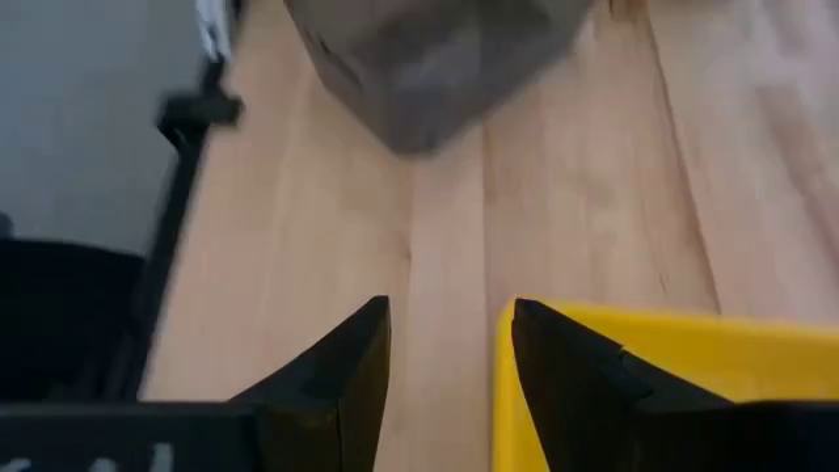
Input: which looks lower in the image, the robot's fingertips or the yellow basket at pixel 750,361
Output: the yellow basket at pixel 750,361
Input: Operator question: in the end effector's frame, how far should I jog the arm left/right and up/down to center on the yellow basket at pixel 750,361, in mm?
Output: right: 163, down: 82
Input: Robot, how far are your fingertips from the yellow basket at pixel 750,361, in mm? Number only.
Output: 202
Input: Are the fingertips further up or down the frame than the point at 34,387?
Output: up
